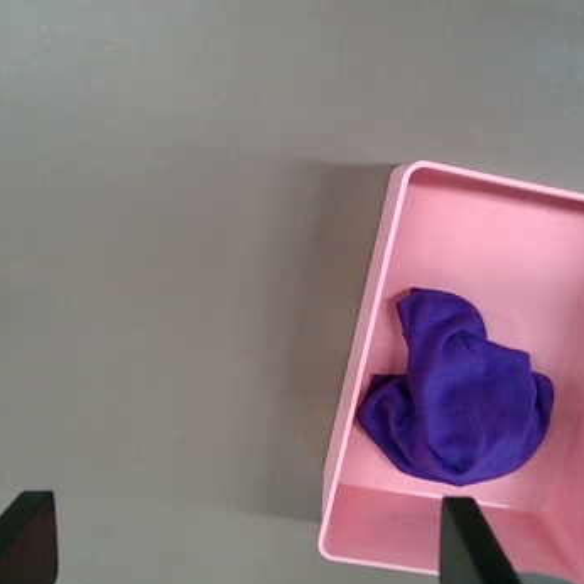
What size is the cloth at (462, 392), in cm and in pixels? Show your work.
True size ≈ 13.4 cm
Endpoints: (428, 480), (486, 332)
Size in the image = sqrt((486 - 428)^2 + (480 - 332)^2) = 159 px
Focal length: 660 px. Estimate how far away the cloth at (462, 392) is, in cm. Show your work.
Distance = focal length * true size / size in the image = 660 * 13.4 / 159 = 55.6 cm
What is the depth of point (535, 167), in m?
0.55
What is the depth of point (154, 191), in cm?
54.6
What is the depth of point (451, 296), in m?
0.56
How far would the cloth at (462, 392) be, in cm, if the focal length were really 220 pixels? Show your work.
Distance = focal length * true size / size in the image = 220 * 13.4 / 159 = 18.5 cm
